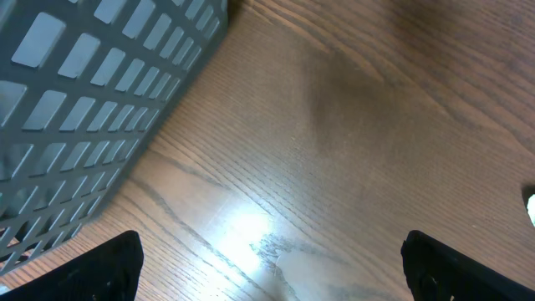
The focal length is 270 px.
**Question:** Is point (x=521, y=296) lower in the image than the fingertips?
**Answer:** Yes.

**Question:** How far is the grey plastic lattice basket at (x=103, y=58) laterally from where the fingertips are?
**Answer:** Left 3.9 in.

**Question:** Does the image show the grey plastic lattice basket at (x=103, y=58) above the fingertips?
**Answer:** Yes.

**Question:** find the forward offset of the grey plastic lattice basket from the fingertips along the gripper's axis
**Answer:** Around 3.9 in.

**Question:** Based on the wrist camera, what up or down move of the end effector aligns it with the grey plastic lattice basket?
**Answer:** Up 2.0 in.

